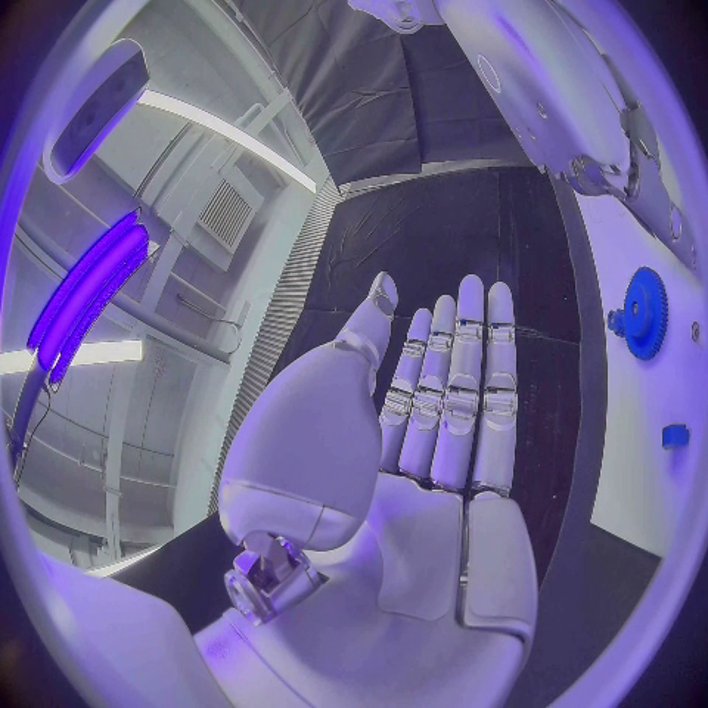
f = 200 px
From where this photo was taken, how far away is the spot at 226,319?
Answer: 1.89 meters.
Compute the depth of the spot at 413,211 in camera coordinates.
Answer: 0.97 meters.
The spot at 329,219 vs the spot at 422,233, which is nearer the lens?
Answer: The spot at 422,233.
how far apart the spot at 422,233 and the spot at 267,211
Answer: 2.11 meters.
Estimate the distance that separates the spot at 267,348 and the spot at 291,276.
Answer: 0.48 meters.
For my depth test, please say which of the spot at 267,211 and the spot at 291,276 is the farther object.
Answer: The spot at 267,211.
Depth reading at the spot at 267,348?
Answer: 1.34 meters.
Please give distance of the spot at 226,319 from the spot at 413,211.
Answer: 1.98 meters.
